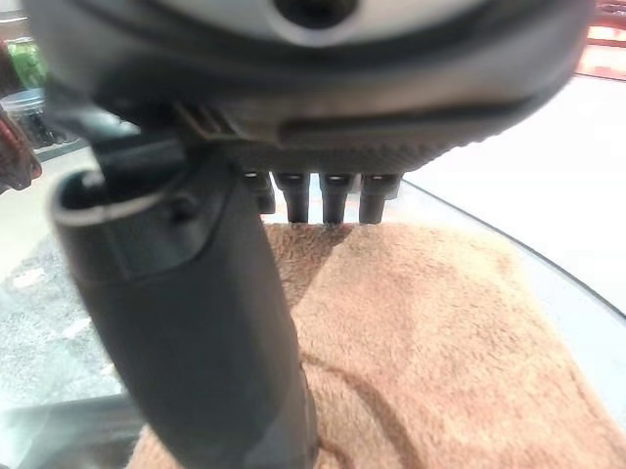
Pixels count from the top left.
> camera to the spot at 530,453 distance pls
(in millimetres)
101 millimetres
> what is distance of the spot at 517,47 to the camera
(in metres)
0.042 metres
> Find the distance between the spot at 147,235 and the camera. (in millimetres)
46 millimetres
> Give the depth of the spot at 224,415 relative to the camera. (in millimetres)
62 millimetres
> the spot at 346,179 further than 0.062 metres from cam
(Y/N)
Y
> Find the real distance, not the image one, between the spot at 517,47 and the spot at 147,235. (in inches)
2.4 inches
